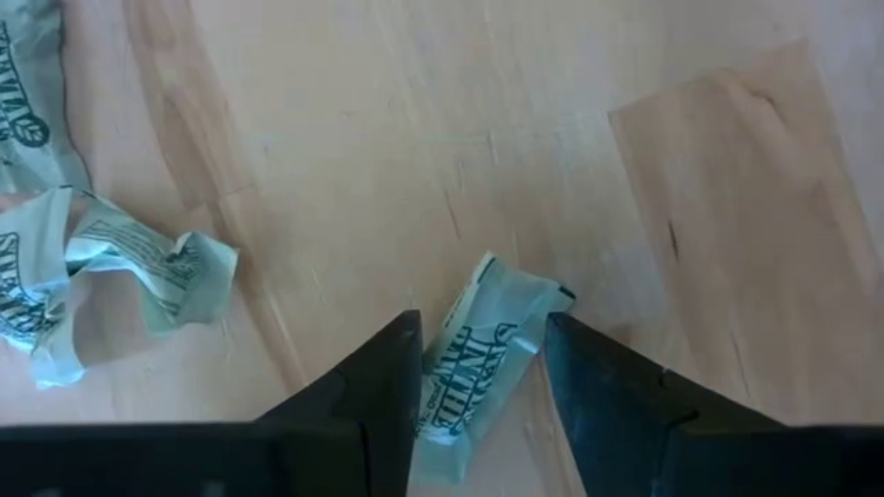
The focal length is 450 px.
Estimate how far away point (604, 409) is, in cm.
7.6
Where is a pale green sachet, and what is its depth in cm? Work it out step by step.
Location: (484, 349)
Edges: (430, 347), (507, 395)
Size in pixels = √((507 - 430)² + (395 - 347)²) = 91 px
Actual size ≈ 2.2 cm
Distance from the camera = focal length × actual size / size in pixels = 450 × 2.2 / 91 = 10.9 cm
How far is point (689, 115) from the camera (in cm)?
9.9
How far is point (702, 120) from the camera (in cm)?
9.9
